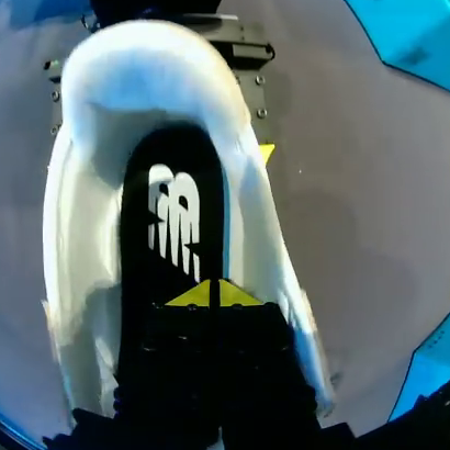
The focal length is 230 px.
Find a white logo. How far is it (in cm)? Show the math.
Location: (175, 205)
Edges: (157, 222), (198, 222)
Size in the image = 198 − 157 = 41 px
True size ≈ 2.1 cm
Distance from the camera = focal length × true size / size in the image = 230 × 2.1 / 41 = 11.8 cm
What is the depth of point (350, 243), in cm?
17.2
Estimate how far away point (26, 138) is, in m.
0.139
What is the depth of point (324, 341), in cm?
16.1
